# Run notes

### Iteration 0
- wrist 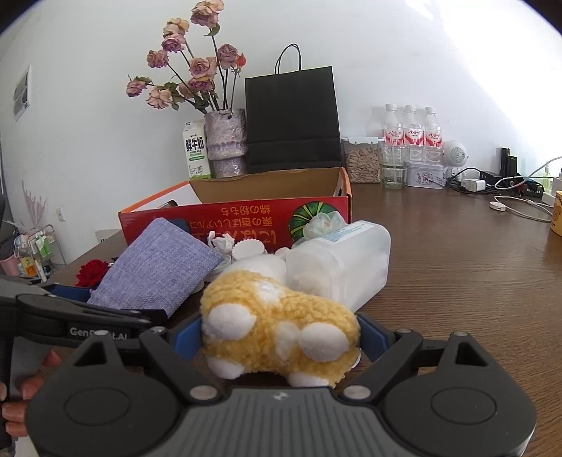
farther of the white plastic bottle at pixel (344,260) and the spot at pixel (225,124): the spot at pixel (225,124)

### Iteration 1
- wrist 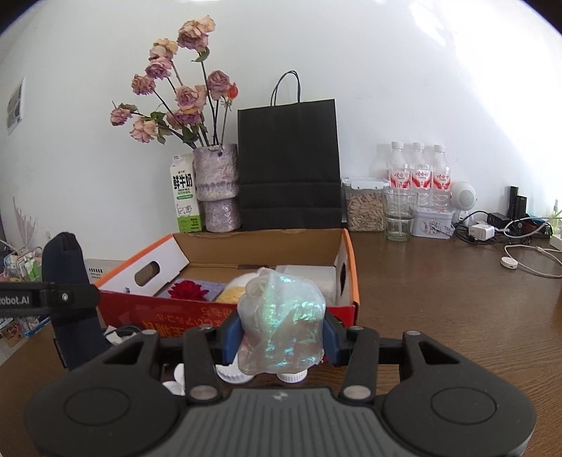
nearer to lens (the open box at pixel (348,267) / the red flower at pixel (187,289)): the open box
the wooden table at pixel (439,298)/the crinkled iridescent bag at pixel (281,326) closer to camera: the crinkled iridescent bag
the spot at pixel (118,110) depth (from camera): 543 millimeters
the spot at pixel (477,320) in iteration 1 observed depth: 264 millimeters

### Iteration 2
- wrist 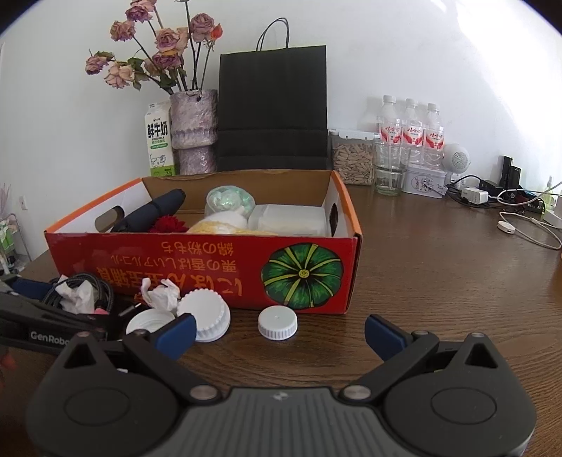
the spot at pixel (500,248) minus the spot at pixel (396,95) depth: -233 millimeters
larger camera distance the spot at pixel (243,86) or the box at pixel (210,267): the spot at pixel (243,86)

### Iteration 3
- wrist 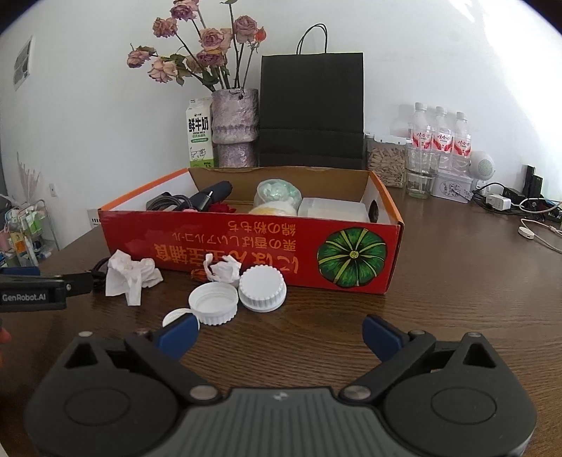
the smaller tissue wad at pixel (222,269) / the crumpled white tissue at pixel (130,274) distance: 97 millimeters
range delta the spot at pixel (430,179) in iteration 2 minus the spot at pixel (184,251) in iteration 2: 313 millimeters
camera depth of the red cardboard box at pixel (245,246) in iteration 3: 232 millimeters
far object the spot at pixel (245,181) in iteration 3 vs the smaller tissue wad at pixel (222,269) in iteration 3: the spot at pixel (245,181) in iteration 3
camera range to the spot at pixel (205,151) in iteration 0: 752 millimeters
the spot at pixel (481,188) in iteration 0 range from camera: 537 millimeters
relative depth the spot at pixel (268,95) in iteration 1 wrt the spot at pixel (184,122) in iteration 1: 102 millimeters
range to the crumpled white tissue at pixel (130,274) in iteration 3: 223 millimeters
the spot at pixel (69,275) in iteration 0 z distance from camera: 334 millimeters
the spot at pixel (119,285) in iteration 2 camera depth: 220 millimeters
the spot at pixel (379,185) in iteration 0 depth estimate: 636 millimeters
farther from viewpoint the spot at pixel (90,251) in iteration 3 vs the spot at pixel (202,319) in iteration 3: the spot at pixel (90,251) in iteration 3
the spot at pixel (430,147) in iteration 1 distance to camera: 584 millimeters
